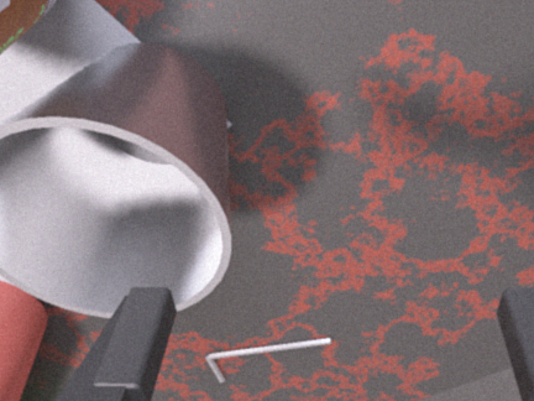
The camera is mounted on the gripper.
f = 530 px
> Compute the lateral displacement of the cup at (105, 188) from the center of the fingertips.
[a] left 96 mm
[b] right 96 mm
a
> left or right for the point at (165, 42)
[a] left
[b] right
a
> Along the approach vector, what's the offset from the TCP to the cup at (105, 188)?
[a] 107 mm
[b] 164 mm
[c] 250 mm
a
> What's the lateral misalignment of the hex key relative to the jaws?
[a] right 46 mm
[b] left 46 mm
b
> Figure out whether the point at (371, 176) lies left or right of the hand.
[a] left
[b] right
b
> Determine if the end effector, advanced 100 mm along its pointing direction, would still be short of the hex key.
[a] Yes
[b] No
a
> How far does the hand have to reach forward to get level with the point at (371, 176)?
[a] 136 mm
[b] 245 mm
a
